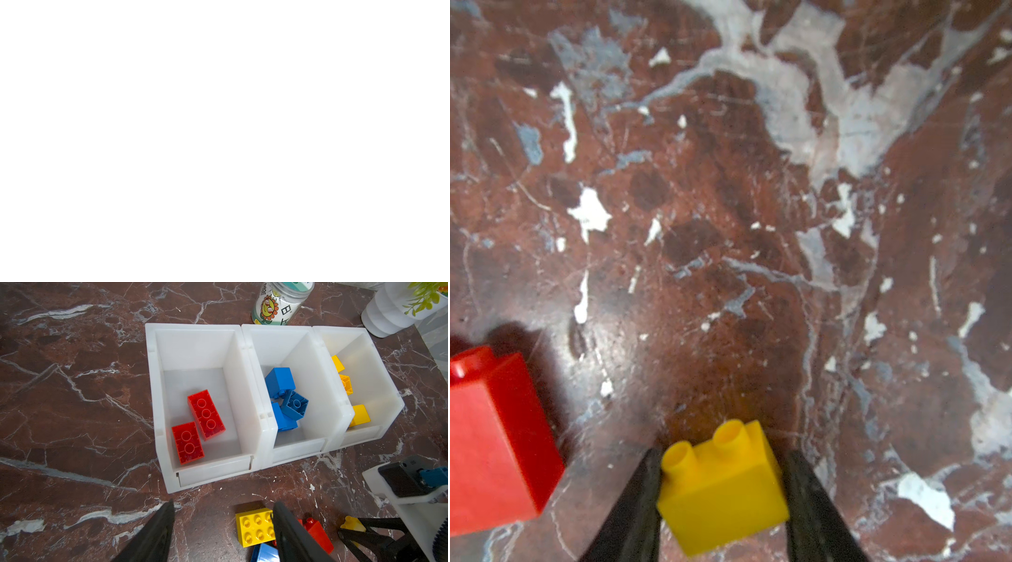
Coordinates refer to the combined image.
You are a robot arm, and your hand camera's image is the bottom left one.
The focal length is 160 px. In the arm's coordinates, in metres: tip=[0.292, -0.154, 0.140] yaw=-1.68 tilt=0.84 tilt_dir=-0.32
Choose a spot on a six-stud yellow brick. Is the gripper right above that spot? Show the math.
Six-stud yellow brick: pixel (254, 526)
Going straight down, the gripper lands at: (199, 495)
Error right in the picture ≈ 0.070 m
Error up in the picture ≈ -0.035 m
Picture right, in the arm's axes = (cos(yaw), sin(yaw)) = (cos(-1.68), sin(-1.68)) = (-0.109, -0.994)
Picture up, in the arm's axes = (-sin(yaw), cos(yaw)) = (0.994, -0.109)
Move = error right × picture right + error up × picture up = 0.070 × (-0.109, -0.994) + (-0.035) × (0.994, -0.109) = (-0.042, -0.066) m
New position = tip + move = (0.292, -0.154) + (-0.042, -0.066) = (0.250, -0.220) m
Length of the move = √((-0.042)² + (-0.066)²) = 0.078 m
Lined up (within 0.02 m)? 0.078 ≥ 0.02, so no
